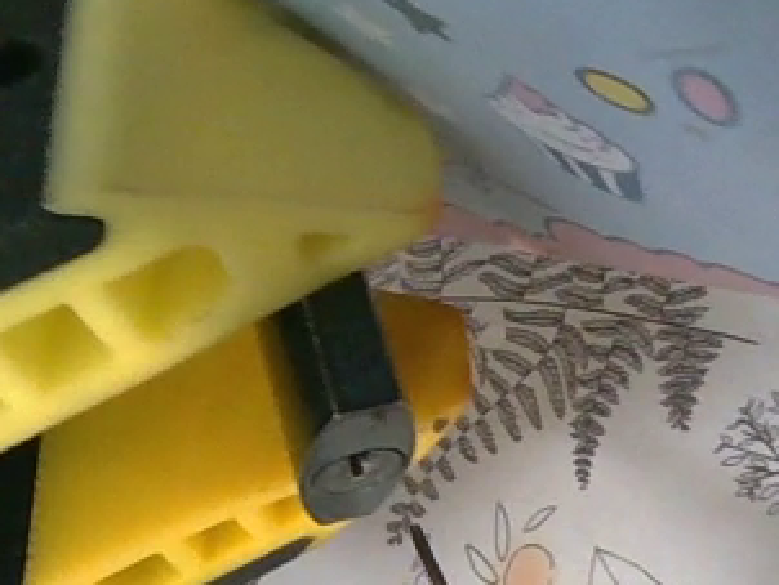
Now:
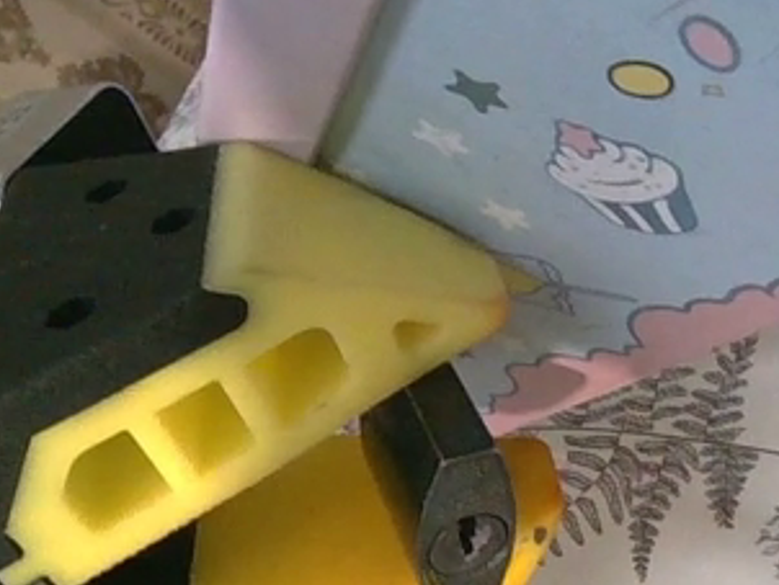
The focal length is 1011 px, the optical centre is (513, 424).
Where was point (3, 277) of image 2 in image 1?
moved
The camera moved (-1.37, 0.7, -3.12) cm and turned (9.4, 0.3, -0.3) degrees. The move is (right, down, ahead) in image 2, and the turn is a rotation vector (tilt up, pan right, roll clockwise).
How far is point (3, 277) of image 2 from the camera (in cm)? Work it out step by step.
Same point in image 1: it moved, so can't triangulate
Estimated depth ≈ 11.5 cm
